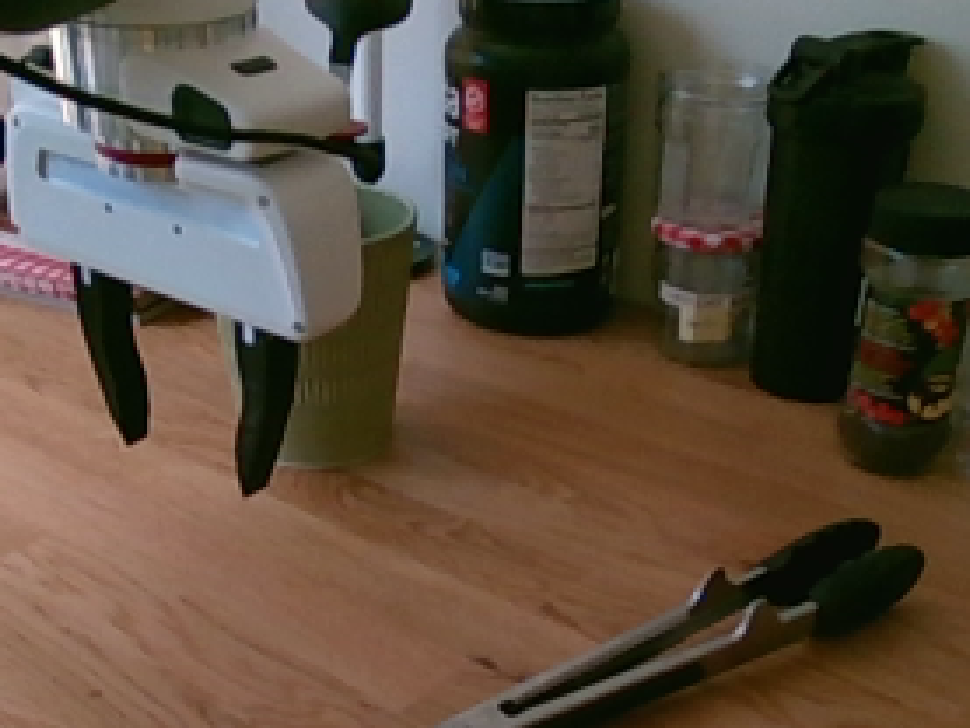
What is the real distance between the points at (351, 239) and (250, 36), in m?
0.094
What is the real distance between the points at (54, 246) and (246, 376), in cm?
12.5
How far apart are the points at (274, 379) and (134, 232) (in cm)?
9.2
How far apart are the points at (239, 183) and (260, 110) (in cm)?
3.4
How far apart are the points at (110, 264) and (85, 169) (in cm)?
4.4
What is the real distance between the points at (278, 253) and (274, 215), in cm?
1.9
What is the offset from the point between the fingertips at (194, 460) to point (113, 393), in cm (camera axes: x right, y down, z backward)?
-4.1, -3.4, 0.0
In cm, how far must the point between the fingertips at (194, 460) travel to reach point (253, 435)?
6.4
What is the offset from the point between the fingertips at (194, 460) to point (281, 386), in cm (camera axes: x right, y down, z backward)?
5.1, -3.1, 5.2
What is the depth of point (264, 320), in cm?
60.6
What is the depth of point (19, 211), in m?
0.676
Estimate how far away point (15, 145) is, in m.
0.656
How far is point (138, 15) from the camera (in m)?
0.550
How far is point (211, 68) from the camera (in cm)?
56.1
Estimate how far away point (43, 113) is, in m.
0.636
